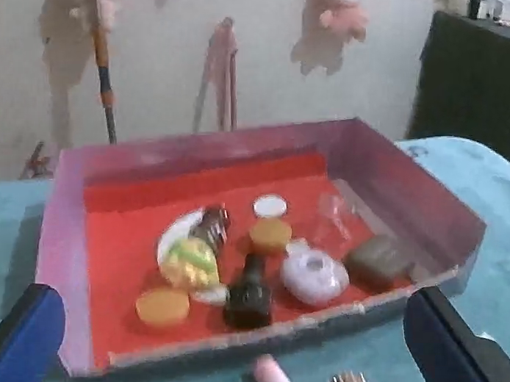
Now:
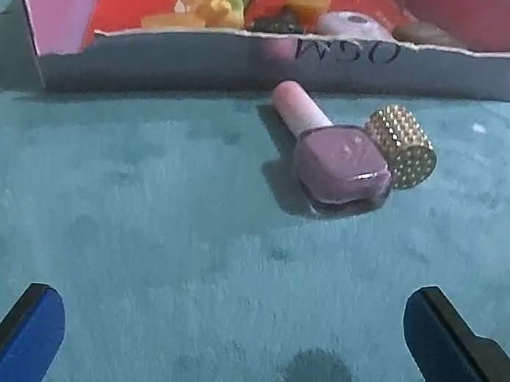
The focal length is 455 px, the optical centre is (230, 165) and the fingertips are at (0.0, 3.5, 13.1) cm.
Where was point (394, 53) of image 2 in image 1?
[345, 320]
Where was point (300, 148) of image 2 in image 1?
out of view
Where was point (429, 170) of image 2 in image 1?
out of view
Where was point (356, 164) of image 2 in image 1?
out of view
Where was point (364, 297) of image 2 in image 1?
out of view
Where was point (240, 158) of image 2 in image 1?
out of view
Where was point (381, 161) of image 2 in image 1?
out of view
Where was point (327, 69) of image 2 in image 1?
[293, 337]
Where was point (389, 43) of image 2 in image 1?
[338, 316]
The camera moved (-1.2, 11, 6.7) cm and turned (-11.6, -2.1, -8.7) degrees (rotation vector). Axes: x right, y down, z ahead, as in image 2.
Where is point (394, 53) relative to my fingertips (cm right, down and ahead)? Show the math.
Match in image 1: (345, 320)
Lens distortion: too large to triangulate
Estimated depth: about 22.5 cm
Right of the camera: about 8.7 cm
Down from the camera: about -5.9 cm
From the fingertips = (right, down, depth) - fingertips = (8.7, -5.9, 22.5) - (0.0, 3.5, 13.1) = (8.7, -9.4, 9.4) cm
Between the fingers? no
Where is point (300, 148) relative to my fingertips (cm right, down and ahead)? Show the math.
Match in image 1: out of view, so can't triangulate
Estimated depth: about 18.1 cm
Right of the camera = (x - centre x) * depth / focal length = (300 - 230) * 18.1 / 455 = 2.8 cm
Down from the camera = (y - centre y) * depth / focal length = (148 - 165) * 18.1 / 455 = -0.7 cm
From the fingertips = (right, down, depth) - fingertips = (2.8, -0.7, 18.1) - (0.0, 3.5, 13.1) = (2.8, -4.2, 5.0) cm
Between the fingers? no
